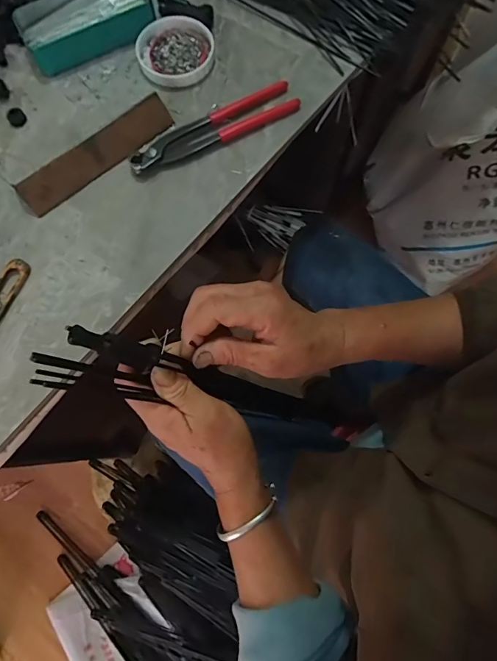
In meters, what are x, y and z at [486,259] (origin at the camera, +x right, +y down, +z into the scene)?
(0.661, -0.196, 1.153)

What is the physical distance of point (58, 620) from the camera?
3.314 ft

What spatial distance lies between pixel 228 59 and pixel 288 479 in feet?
1.718

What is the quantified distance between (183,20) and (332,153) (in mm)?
649

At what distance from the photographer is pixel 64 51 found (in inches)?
19.51

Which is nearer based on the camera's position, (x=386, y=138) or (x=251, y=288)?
(x=251, y=288)

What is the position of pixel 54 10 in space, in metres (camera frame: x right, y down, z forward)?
(-0.232, -0.382, 0.495)

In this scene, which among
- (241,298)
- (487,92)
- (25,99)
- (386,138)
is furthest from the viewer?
(386,138)

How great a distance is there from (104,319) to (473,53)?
37.34 inches

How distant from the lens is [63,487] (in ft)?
3.650

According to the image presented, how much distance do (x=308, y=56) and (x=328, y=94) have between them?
68 mm

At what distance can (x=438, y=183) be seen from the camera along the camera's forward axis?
103.4 cm

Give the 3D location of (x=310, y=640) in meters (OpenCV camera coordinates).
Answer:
(0.046, 0.231, 0.309)

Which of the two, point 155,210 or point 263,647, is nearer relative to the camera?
point 263,647

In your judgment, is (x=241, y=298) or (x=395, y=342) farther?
(x=395, y=342)

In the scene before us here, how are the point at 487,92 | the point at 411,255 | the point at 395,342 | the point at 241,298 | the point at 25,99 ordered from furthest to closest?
the point at 411,255 > the point at 487,92 > the point at 25,99 > the point at 395,342 > the point at 241,298

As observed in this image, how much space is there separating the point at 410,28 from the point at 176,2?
288 millimetres

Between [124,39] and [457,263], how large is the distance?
0.977m

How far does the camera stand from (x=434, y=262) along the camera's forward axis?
1.147m

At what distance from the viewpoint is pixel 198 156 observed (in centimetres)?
45.8

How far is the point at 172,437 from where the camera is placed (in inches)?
12.23

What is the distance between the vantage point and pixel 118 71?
499 millimetres

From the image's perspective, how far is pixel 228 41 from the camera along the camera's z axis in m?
0.505
